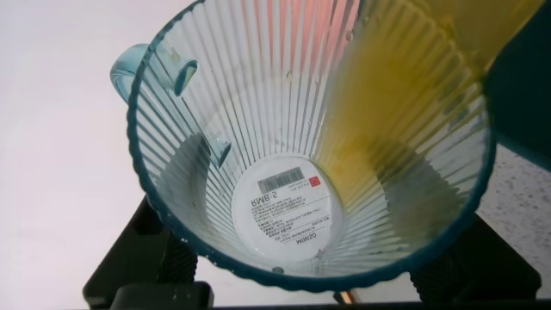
depth difference (the spot at pixel (19,34) farther than the spot at pixel (516,178)): 78 millimetres
depth difference (the spot at pixel (80,195) farther than the spot at pixel (487,213)): 36 millimetres
the spot at pixel (516,178) ↔ the spot at pixel (487,213) distance: 54 millimetres
depth reading for the spot at pixel (61,27): 282 millimetres
the spot at pixel (106,226) camera depth: 277 millimetres
